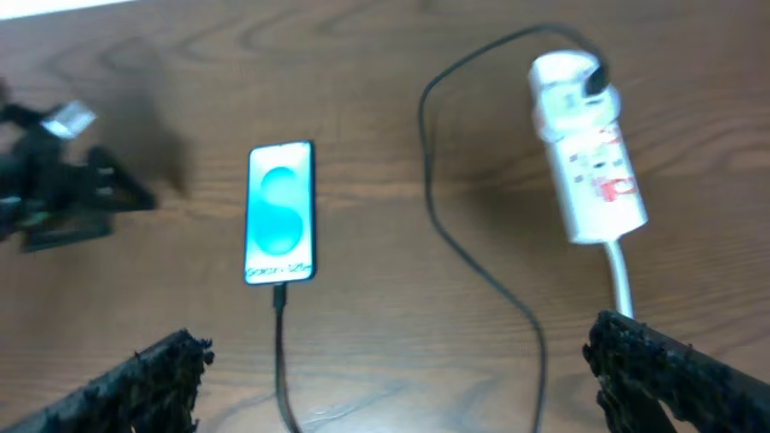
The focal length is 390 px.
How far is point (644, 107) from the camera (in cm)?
40.9
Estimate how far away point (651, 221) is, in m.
0.370
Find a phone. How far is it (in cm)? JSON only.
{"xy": [279, 254], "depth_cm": 40.0}
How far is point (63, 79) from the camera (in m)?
0.525
